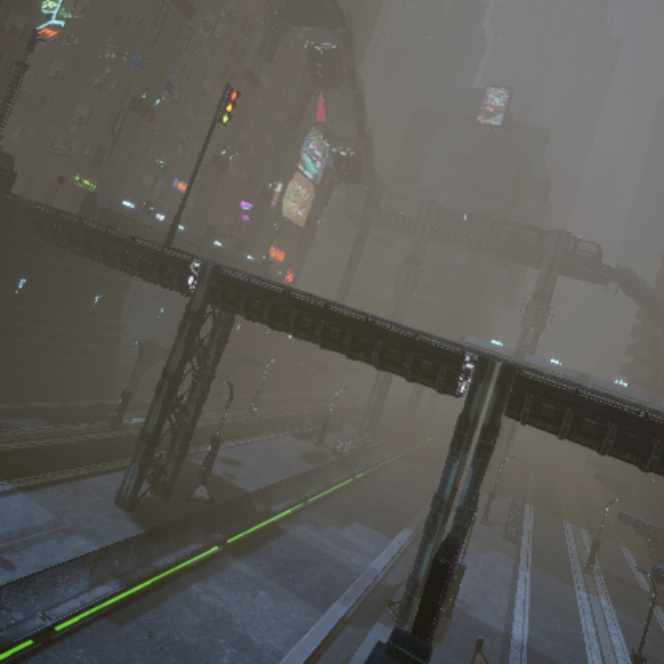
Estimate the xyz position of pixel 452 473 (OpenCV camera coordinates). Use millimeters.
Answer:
(4412, 4992, 19556)

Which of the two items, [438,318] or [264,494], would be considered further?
[438,318]

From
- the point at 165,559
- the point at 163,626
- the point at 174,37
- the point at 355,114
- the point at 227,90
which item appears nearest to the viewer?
the point at 163,626

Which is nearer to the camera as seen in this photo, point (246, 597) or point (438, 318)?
point (246, 597)

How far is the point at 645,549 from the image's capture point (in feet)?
149

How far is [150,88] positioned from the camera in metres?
36.9

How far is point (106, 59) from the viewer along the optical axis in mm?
41845

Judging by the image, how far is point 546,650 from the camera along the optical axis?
86.3 feet

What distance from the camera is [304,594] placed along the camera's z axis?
25720mm

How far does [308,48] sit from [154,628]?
49.2m

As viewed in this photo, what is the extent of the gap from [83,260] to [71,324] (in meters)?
4.35

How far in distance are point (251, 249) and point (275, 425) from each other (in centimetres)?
1972

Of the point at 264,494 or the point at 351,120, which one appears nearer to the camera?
the point at 264,494

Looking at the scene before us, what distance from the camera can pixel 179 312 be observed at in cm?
4346

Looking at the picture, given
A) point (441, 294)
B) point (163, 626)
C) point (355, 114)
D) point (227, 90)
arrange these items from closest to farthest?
point (163, 626)
point (227, 90)
point (355, 114)
point (441, 294)

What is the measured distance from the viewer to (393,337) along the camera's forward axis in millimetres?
20157

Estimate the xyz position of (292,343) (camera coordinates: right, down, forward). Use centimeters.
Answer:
(-490, 103, 6461)

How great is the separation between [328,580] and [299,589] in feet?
7.49

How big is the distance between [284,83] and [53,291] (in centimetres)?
4166

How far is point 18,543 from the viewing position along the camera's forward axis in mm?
20027

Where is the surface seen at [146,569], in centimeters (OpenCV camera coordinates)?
(-742, 921, 2195)

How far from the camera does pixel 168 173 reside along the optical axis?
168 feet

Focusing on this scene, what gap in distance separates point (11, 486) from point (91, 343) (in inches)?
561
